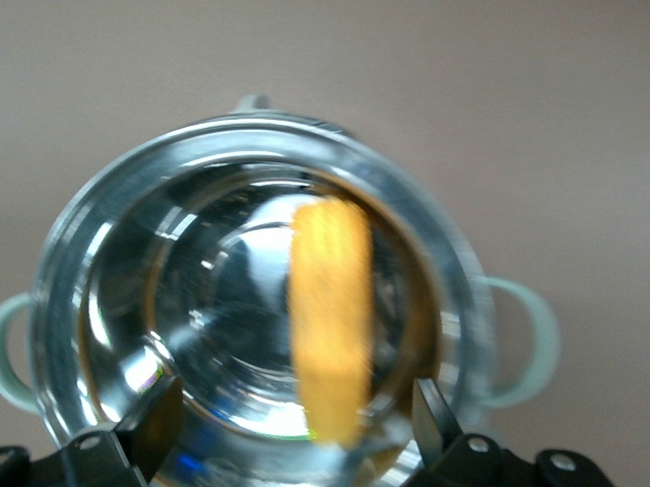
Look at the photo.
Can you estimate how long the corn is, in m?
0.145 m
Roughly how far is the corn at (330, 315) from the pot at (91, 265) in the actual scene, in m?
0.130 m
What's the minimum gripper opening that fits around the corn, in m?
0.045 m
